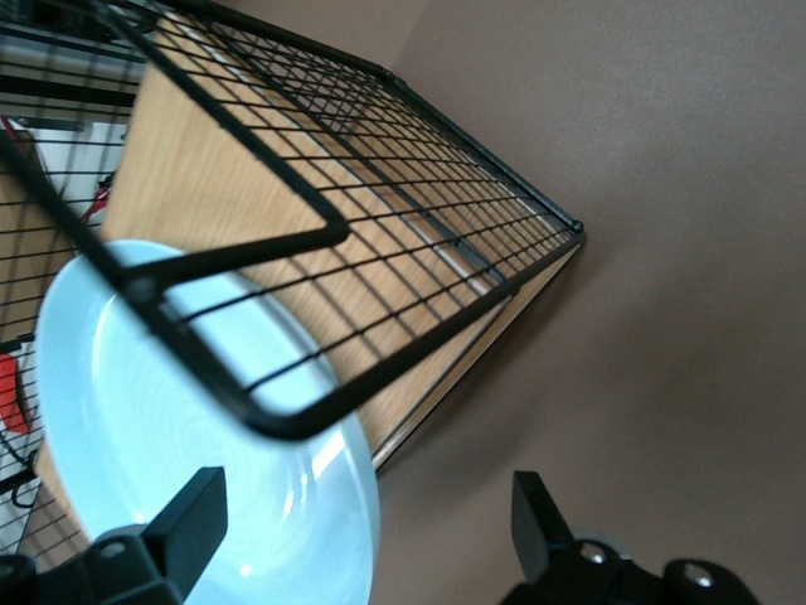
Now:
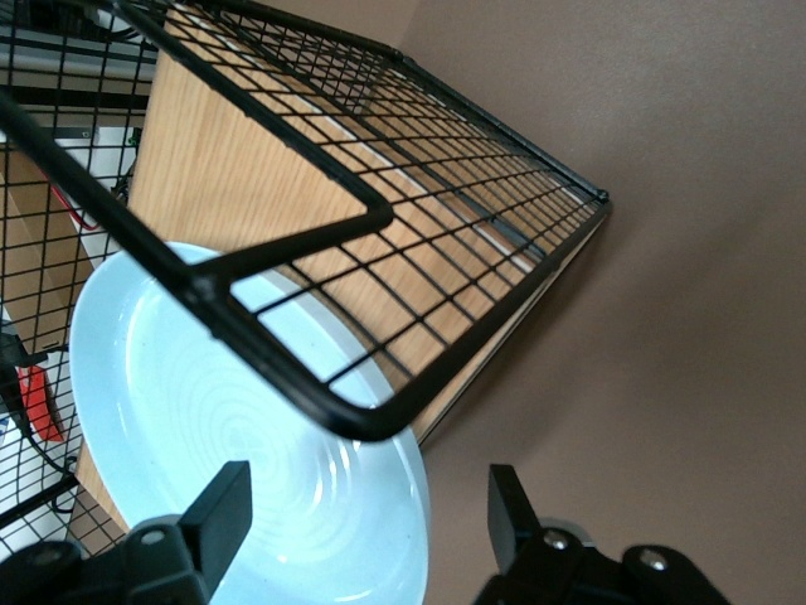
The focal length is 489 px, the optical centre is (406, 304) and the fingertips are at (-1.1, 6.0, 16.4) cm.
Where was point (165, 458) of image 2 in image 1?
[126, 456]
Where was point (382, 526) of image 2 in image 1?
[333, 536]
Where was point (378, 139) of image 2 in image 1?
[353, 157]
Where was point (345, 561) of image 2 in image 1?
[296, 571]
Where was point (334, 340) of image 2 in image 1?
[285, 343]
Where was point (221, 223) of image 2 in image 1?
[196, 226]
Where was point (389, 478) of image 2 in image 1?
[341, 489]
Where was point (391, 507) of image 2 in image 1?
[341, 517]
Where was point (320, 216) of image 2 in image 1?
[292, 226]
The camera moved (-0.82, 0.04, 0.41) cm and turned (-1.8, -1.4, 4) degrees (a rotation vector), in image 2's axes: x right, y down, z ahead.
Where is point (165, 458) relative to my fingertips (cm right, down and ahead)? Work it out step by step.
Match in image 1: (126, 456)
Lens distortion: small, but the point shifts too little to triangulate reliably
Estimated depth ~ 23.8 cm
Right of the camera = (x - centre x) * depth / focal length = (165 - 406) * 23.8 / 489 = -11.7 cm
Down from the camera = (y - centre y) * depth / focal length = (458 - 304) * 23.8 / 489 = 7.5 cm
From the fingertips = (right, down, depth) - fingertips = (-11.7, 7.5, 23.8) - (-1.1, 6.0, 16.4) = (-10.6, 1.5, 7.4) cm
Between the fingers? no
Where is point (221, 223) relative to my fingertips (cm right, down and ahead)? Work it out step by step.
Match in image 1: (196, 226)
Lens distortion: small
With the camera's turn undone = (196, 226) rotated by (1.8, 1.4, -4) degrees = (204, 225)
Disparity in x = 204 - 221 = -17 px
Pixels from centre = 204 - 406 = -202 px
Depth = (focal length * move right - pixels from centre * move ahead) / disparity = (489 * (-0.82) - (-202) * 0.41) / (-17) = (-400.98 - (-82.82)) / (-17) = -318.16 / (-17) = 18.7 cm
Right of the camera = (x - centre x) * depth / focal length = (221 - 406) * 18.7 / 489 = -7.1 cm
Down from the camera = (y - centre y) * depth / focal length = (223 - 304) * 18.7 / 489 = -3.1 cm
From the fingertips = (right, down, depth) - fingertips = (-7.1, -3.1, 18.7) - (-1.1, 6.0, 16.4) = (-6.0, -9.1, 2.3) cm
Between the fingers? no
